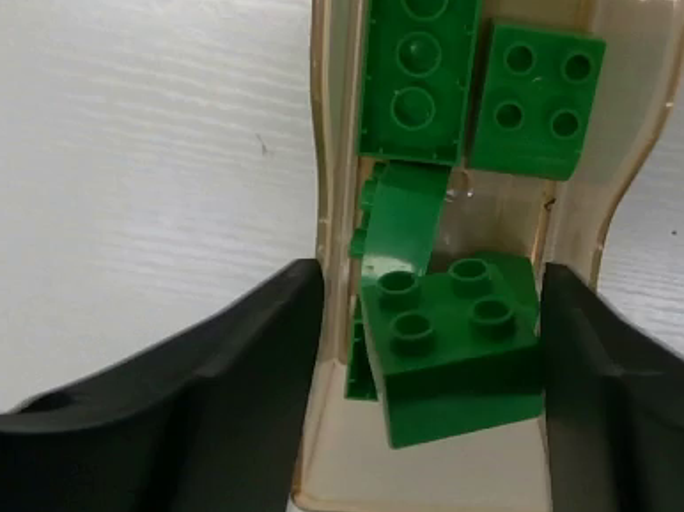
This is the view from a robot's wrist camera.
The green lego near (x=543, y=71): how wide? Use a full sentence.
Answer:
A grasp on the green lego near (x=543, y=71) requires a jaw opening of about 3.1 centimetres.
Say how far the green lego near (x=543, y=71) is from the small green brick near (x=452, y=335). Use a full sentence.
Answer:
In the real scene, the green lego near (x=543, y=71) and the small green brick near (x=452, y=335) are separated by 8.5 centimetres, point to point.
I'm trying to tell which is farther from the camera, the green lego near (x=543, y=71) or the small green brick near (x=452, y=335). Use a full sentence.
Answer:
Comparing the green lego near (x=543, y=71) with the small green brick near (x=452, y=335), the object at greater depth is the green lego.
